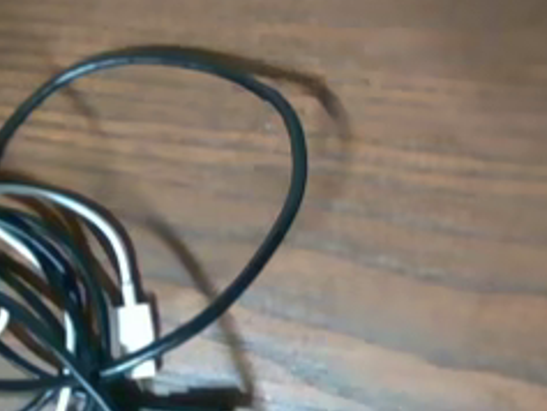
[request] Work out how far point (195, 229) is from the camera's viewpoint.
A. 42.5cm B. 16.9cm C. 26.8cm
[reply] C. 26.8cm
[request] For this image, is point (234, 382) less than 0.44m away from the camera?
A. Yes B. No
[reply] A. Yes
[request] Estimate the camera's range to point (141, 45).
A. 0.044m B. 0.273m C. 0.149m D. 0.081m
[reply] B. 0.273m
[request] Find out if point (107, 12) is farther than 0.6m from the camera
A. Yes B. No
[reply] B. No
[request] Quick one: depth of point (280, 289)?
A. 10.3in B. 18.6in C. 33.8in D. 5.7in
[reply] A. 10.3in
